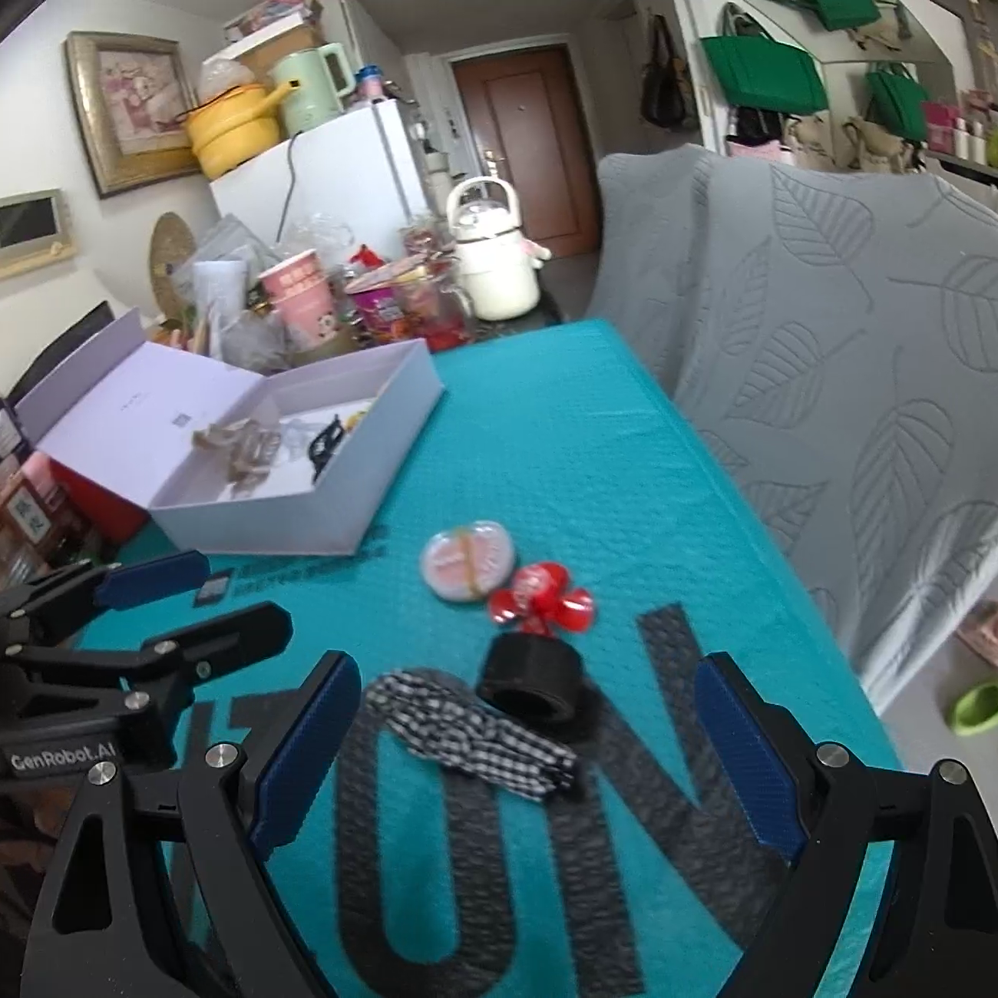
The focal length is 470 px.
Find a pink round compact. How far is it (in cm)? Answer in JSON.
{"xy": [462, 563], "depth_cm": 26.8}
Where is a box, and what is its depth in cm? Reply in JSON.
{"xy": [147, 410], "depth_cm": 38.7}
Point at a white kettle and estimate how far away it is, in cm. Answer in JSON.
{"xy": [497, 261], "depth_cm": 52.2}
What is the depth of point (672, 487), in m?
0.281
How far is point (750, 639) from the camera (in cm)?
19.9
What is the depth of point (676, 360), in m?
0.675
